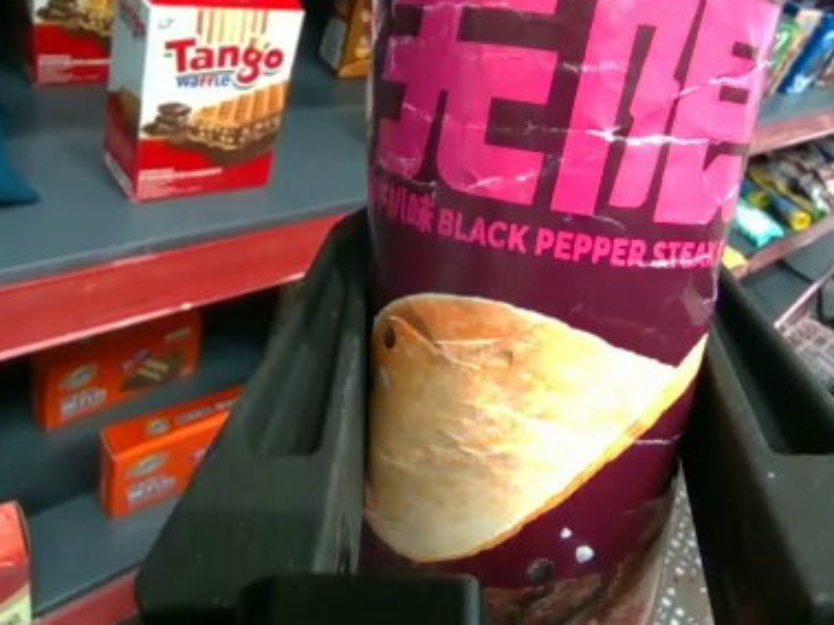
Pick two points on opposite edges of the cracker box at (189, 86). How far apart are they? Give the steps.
Real size ≈ 10.4 cm
Edges: (111, 79), (286, 96)
Size in the image = √((286 - 111)² + (96 - 79)²) = 176 px
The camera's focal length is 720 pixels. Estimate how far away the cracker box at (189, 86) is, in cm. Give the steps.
Depth = focal length × real size / size in the image = 720 × 10.4 / 176 = 42.5 cm
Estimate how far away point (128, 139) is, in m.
0.442
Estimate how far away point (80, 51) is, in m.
0.526
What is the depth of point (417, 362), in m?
0.091
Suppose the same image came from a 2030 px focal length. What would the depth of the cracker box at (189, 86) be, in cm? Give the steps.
Depth = focal length × real size / size in the image = 2030 × 10.4 / 176 = 120.0 cm
